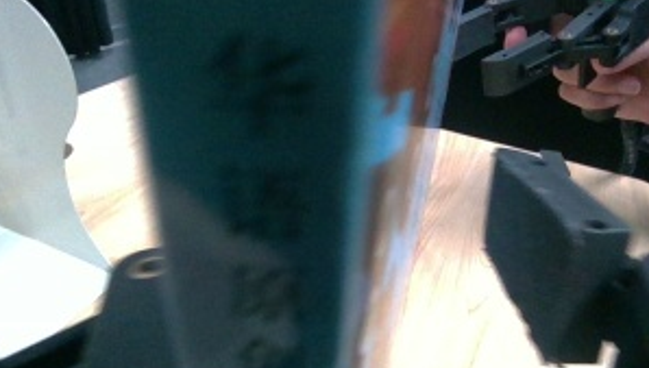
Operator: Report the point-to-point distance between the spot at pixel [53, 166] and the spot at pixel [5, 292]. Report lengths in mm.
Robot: 85 millimetres
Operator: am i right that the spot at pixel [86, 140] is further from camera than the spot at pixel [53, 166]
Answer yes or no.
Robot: yes
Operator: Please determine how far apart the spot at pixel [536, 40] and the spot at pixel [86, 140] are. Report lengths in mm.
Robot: 402 millimetres
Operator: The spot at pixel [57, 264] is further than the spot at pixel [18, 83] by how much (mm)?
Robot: 57 millimetres
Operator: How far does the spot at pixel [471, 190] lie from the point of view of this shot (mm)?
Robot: 410 millimetres
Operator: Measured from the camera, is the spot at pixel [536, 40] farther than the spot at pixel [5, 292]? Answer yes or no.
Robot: no
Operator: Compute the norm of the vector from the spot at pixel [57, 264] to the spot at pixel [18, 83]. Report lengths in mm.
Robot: 121 millimetres
